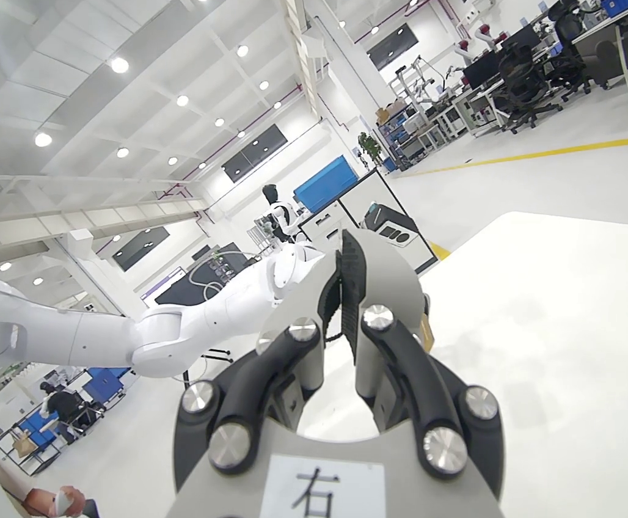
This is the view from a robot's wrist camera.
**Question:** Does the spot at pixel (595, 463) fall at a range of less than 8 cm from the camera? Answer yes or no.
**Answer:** No.

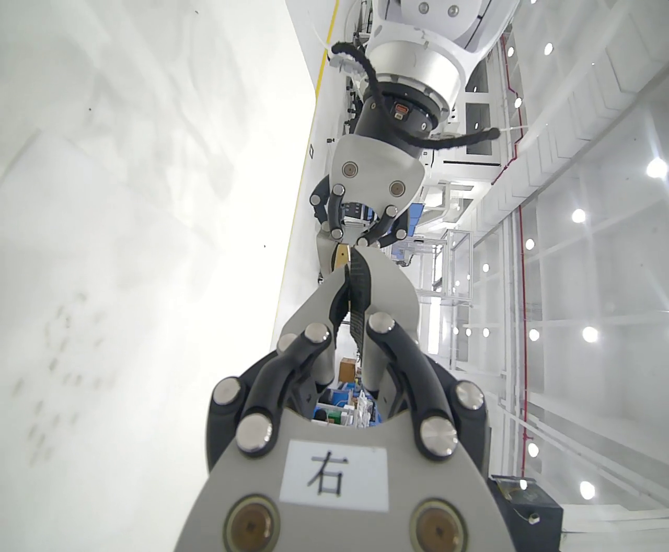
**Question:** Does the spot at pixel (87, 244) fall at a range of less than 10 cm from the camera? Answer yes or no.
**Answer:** No.

